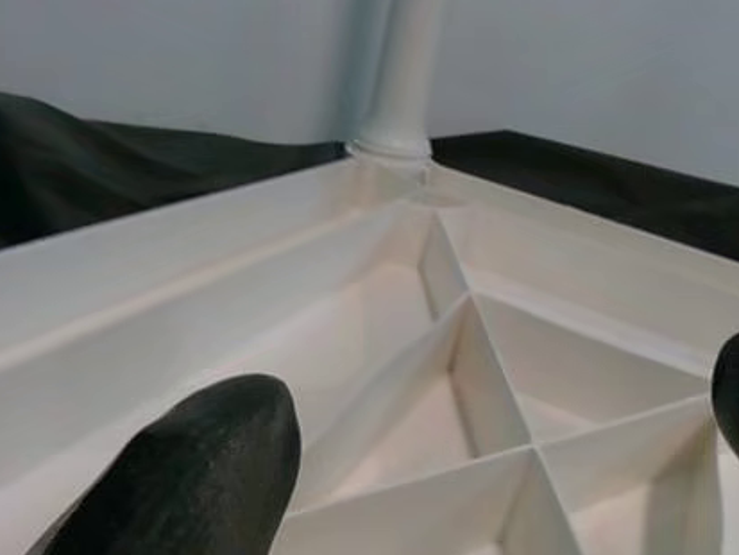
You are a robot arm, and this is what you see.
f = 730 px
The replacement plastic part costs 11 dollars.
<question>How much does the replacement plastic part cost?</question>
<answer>11 dollars</answer>
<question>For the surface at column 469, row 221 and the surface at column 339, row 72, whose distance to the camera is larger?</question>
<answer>the surface at column 339, row 72</answer>
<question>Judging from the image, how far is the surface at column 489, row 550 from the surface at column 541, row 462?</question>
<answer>29 mm</answer>
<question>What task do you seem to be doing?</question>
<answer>Probably assembling or handling plastic furniture</answer>
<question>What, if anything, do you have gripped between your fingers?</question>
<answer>Nothing appears to be gripped; my fingers look open over a ribbed white piece.</answer>
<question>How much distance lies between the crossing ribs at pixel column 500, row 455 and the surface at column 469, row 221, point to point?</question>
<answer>223 mm</answer>
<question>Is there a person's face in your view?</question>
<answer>No, there is no face in view.</answer>
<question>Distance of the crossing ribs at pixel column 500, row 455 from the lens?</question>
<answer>168 mm</answer>
